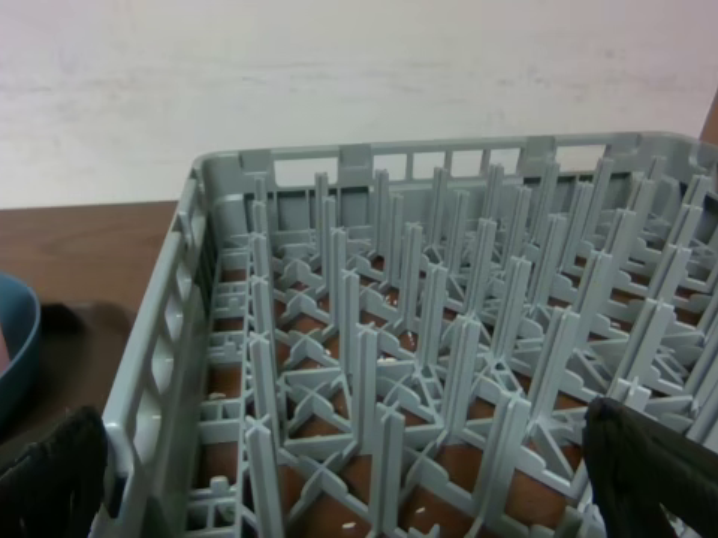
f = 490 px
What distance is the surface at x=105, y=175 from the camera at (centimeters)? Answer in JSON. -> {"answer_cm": 55.4}
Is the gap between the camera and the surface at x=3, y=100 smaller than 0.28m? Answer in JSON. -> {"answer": false}
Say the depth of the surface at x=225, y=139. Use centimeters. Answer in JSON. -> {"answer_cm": 55.2}
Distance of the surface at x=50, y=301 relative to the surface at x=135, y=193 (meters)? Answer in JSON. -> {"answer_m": 0.203}
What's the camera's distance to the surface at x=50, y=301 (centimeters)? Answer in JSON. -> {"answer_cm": 40.5}
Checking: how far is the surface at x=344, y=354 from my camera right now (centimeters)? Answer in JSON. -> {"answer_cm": 31.6}
